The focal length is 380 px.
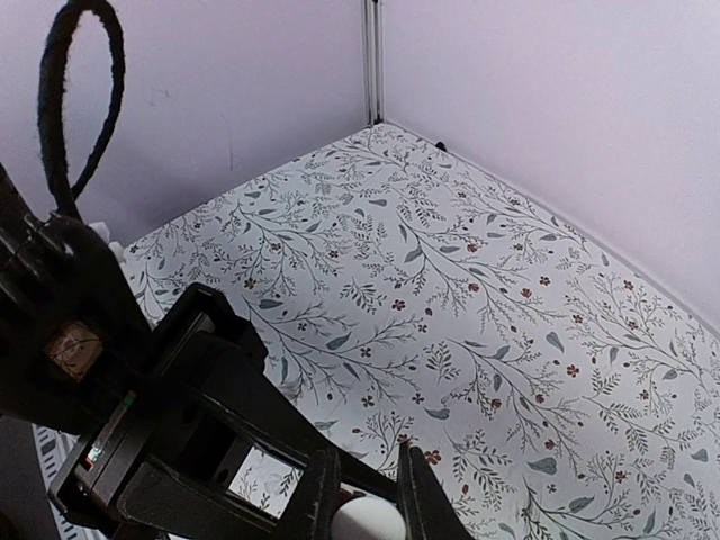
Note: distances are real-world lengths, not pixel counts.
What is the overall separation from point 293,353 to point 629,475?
41.9 cm

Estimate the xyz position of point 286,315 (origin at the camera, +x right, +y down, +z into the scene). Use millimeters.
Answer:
(-96, 62, 482)

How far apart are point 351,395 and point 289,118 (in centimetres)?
57.3

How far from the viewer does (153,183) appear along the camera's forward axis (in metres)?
0.625

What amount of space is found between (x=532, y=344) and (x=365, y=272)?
0.790 ft

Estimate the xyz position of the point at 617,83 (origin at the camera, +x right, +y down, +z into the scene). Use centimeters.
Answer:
(35.3, -25.4, 40.6)

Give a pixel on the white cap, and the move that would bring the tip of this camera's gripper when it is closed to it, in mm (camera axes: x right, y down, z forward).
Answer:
[366,520], offset (0, -4, -31)

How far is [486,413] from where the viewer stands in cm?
38.0

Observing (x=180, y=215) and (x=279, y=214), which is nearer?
(x=279, y=214)

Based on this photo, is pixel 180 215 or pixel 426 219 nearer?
pixel 426 219

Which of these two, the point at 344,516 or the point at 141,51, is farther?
the point at 141,51

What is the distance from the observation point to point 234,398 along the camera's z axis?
0.106 m

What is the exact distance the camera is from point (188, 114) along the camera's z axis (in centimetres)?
59.6

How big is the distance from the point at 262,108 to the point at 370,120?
284 mm

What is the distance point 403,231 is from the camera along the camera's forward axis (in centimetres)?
57.7

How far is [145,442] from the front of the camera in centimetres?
9.4

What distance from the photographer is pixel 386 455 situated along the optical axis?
14.04 inches

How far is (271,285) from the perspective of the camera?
0.516m
